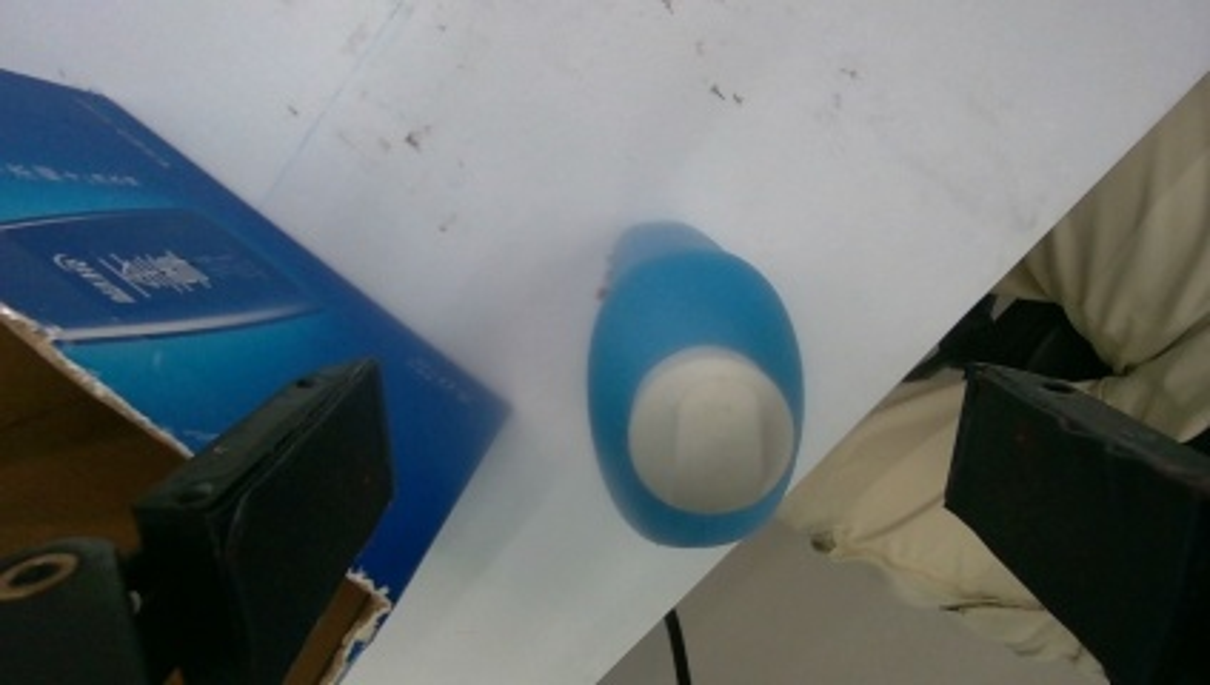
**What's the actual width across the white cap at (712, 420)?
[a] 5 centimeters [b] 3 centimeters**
b

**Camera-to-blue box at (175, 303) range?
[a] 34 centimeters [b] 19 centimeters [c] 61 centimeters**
b

